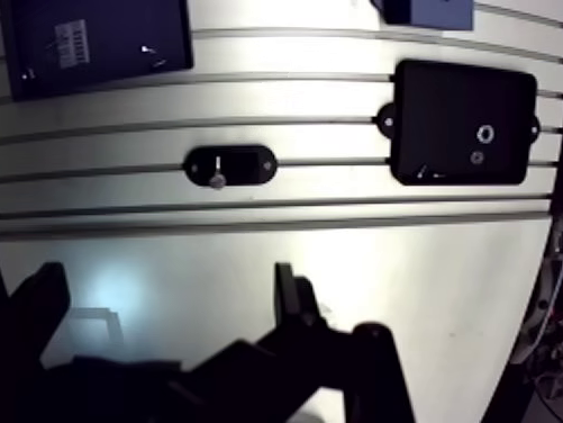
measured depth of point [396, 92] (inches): 18.6
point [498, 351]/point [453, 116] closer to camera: point [453, 116]
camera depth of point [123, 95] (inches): 17.5
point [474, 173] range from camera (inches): 20.6
